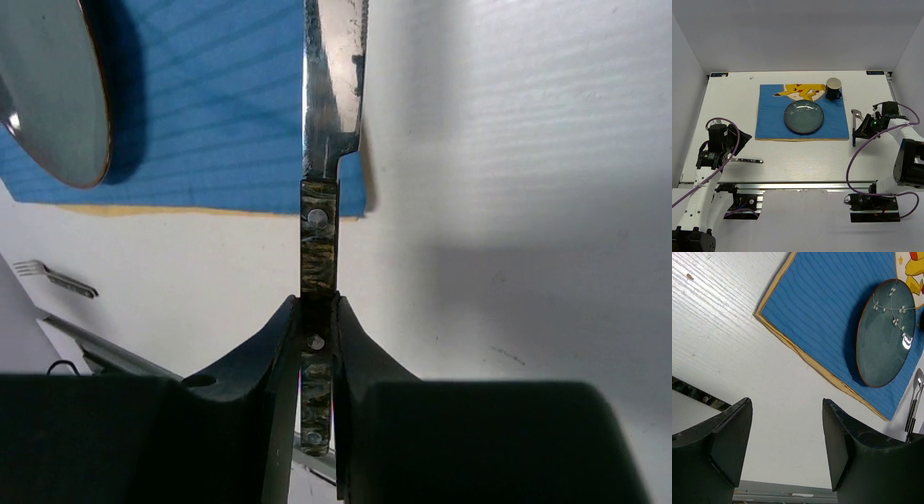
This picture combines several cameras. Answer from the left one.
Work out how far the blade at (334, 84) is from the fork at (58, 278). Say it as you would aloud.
twenty-three inches
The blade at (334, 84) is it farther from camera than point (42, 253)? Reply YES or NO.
NO
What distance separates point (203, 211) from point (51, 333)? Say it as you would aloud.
twenty-eight inches
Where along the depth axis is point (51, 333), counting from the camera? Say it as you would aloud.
thirty-one inches
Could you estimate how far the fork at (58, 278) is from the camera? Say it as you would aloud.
twenty-two inches
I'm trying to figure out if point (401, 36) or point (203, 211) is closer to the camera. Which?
point (401, 36)
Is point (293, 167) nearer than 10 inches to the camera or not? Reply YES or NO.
YES
